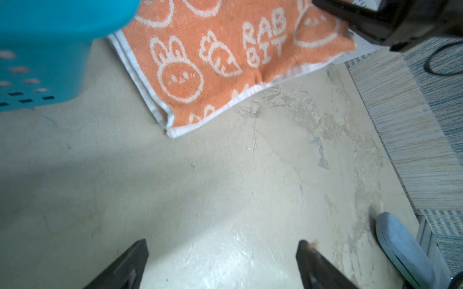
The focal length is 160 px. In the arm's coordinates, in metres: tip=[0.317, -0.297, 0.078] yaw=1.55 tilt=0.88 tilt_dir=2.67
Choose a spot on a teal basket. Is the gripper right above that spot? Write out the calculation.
Teal basket: at (49, 30)
Going straight down, the gripper lands at: (186, 218)
Gap right in the image: about -0.076 m
Gap up in the image: about 0.064 m
Image right, in the arm's axes = (cos(yaw), sin(yaw)) = (cos(1.55), sin(1.55)) = (0.021, 1.000)
Image up, in the arm's axes = (-sin(yaw), cos(yaw)) = (-1.000, 0.021)
Move = gap right * image right + gap up * image up = -0.076 * (0.021, 1.000) + 0.064 * (-1.000, 0.021) = (-0.066, -0.075) m
Target = tip + move = (0.317, -0.297) + (-0.066, -0.075) = (0.251, -0.372) m
Distance to move = sqrt((-0.066)^2 + (-0.075)^2) = 0.100 m
Lined up (within 0.02 m)? 0.100 >= 0.02, so no
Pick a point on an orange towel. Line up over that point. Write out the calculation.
Orange towel: at (203, 52)
Going straight down, the gripper lands at: (186, 218)
Gap right in the image: about 0.006 m
Gap up in the image: about 0.168 m
Image right, in the arm's axes = (cos(yaw), sin(yaw)) = (cos(1.55), sin(1.55)) = (0.021, 1.000)
Image up, in the arm's axes = (-sin(yaw), cos(yaw)) = (-1.000, 0.021)
Move = gap right * image right + gap up * image up = 0.006 * (0.021, 1.000) + 0.168 * (-1.000, 0.021) = (-0.168, 0.010) m
Target = tip + move = (0.317, -0.297) + (-0.168, 0.010) = (0.149, -0.287) m
Distance to move = sqrt((-0.168)^2 + 0.010^2) = 0.168 m
Lined up to begin with (within 0.02 m)? 0.168 >= 0.02, so no
